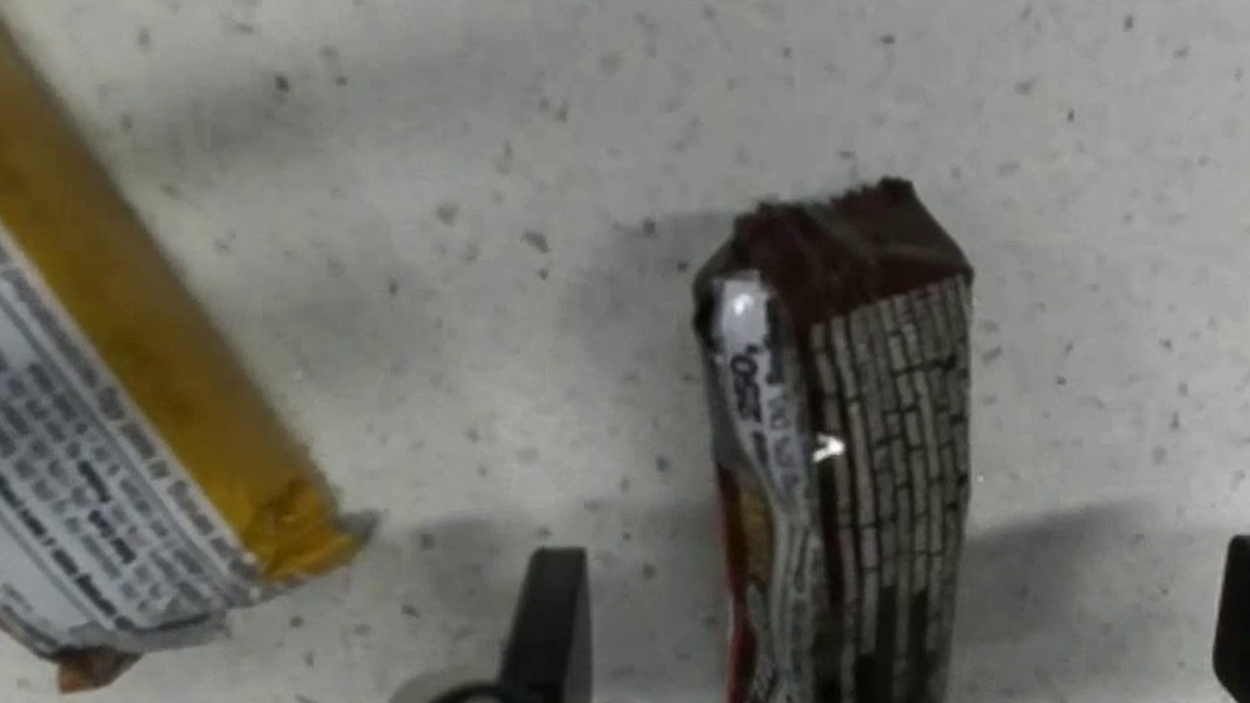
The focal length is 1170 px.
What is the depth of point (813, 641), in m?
0.153
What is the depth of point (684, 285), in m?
0.161
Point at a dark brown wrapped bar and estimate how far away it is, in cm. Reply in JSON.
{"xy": [845, 501], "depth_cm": 14.2}
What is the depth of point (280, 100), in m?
0.149
